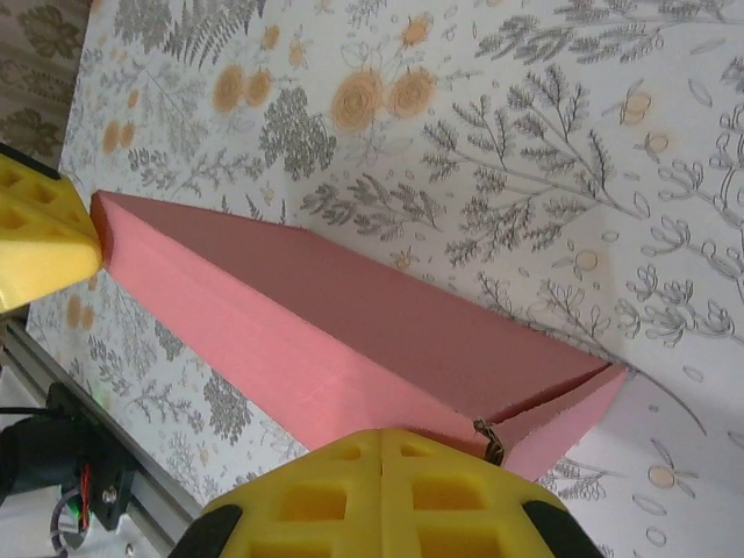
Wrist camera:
I want to know the distance between the gripper fingertips and the box seen at (350, 315). Answer in millimetres. Reply in plain English. -> roughly 45 mm
